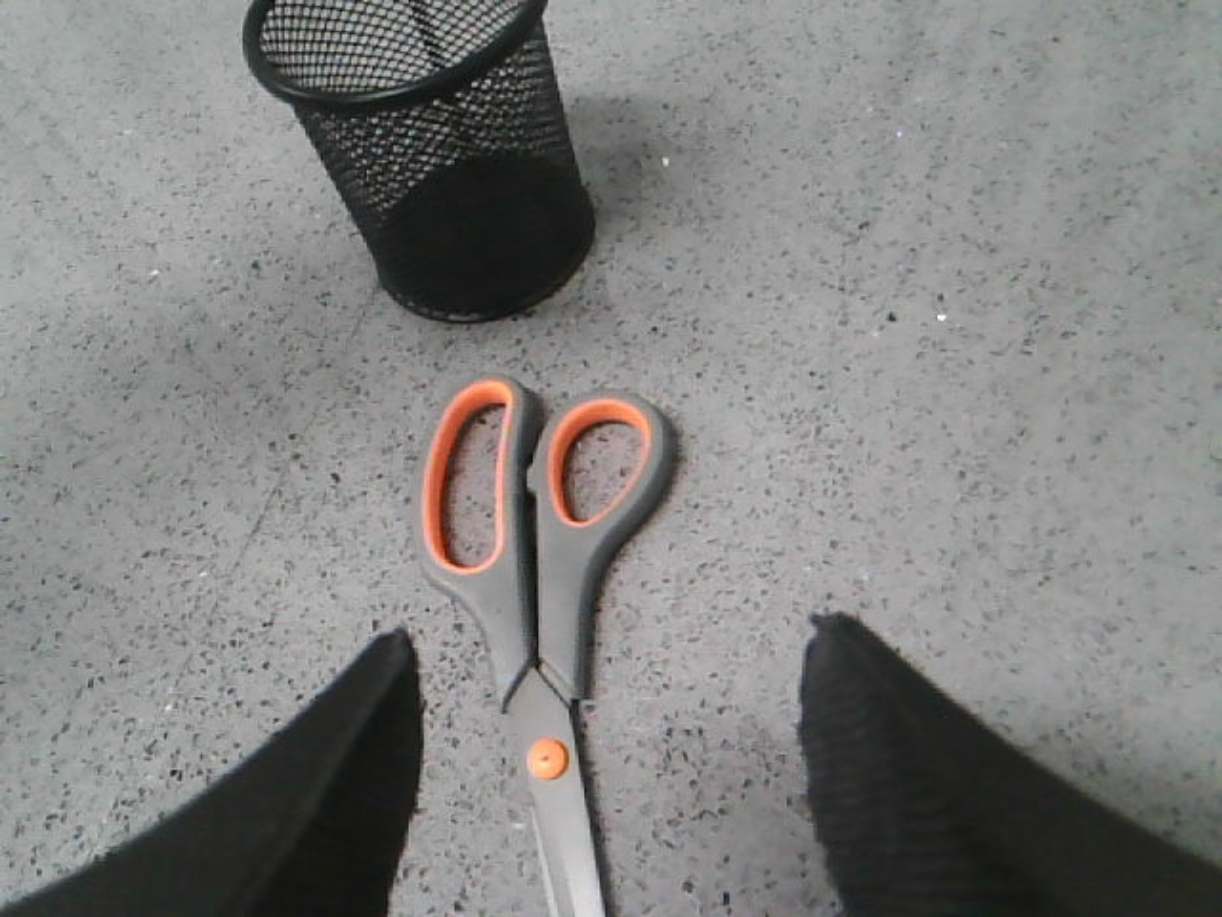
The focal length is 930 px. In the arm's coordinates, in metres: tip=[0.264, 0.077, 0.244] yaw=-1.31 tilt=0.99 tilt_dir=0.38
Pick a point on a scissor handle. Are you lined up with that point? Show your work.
Scissor handle: pixel (575, 545)
Spot straight below the gripper: (727, 884)
Offset right in the image ≈ -0.033 m
Offset up in the image ≈ 0.085 m
Image right, in the arm's axes = (cos(yaw), sin(yaw)) = (cos(-1.31), sin(-1.31)) = (0.258, -0.966)
Image up, in the arm's axes = (-sin(yaw), cos(yaw)) = (0.966, 0.258)
Move = offset right · image right + offset up · image up = -0.033 · (0.258, -0.966) + 0.085 · (0.966, 0.258) = (0.074, 0.054) m
New position = tip + move = (0.264, 0.077) + (0.074, 0.054) = (0.338, 0.131) m
Length of the move = √(0.074² + 0.054²) = 0.092 m
Lined up (within 0.02 m)? 0.092 ≥ 0.02, so no
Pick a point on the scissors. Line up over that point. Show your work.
Scissors: pixel (527, 597)
Spot straight below the gripper: (727, 884)
Offset right in the image ≈ -0.047 m
Offset up in the image ≈ 0.073 m
Image right, in the arm's axes = (cos(yaw), sin(yaw)) = (cos(-1.31), sin(-1.31)) = (0.258, -0.966)
Image up, in the arm's axes = (-sin(yaw), cos(yaw)) = (0.966, 0.258)
Move = offset right · image right + offset up · image up = -0.047 · (0.258, -0.966) + 0.073 · (0.966, 0.258) = (0.058, 0.064) m
New position = tip + move = (0.264, 0.077) + (0.058, 0.064) = (0.322, 0.141) m
Length of the move = √(0.058² + 0.064²) = 0.086 m
Lined up to begin with (within 0.02 m)? 0.086 ≥ 0.02, so no
